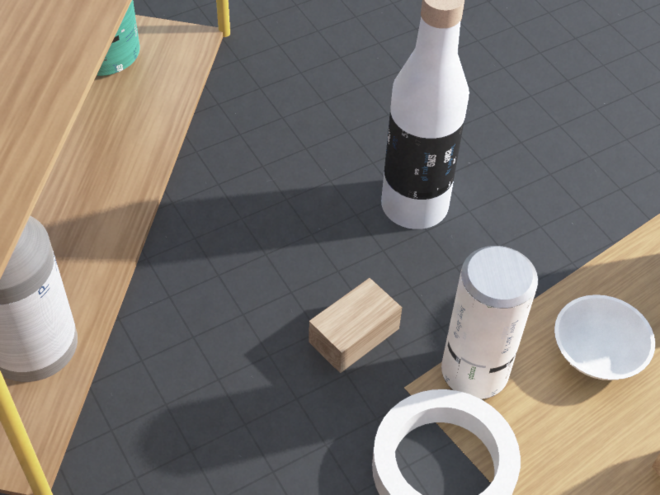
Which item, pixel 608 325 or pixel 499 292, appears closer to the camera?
pixel 499 292

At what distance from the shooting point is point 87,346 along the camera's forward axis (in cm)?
84.5

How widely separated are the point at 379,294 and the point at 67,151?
1.066ft

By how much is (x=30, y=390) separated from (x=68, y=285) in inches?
3.91

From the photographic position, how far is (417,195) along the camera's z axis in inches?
35.31

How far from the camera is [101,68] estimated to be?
1014 mm

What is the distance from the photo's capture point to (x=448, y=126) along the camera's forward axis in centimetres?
83.6

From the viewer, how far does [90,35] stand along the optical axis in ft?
2.42

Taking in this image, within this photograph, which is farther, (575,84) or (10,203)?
(575,84)

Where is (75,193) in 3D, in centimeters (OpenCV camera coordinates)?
(-22.3, -4.7, 93.9)

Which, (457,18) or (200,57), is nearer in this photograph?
(457,18)

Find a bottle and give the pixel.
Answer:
(426,121)

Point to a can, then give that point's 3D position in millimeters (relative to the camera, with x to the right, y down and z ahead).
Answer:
(487, 320), at (109, 50, 742)

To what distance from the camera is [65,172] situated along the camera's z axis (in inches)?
37.54

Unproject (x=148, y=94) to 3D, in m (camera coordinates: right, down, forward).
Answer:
(-0.172, -0.145, 1.015)

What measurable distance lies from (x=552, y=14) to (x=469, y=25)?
0.09 metres

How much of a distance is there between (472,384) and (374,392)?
77mm

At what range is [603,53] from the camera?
1.08 m

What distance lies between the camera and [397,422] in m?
0.79
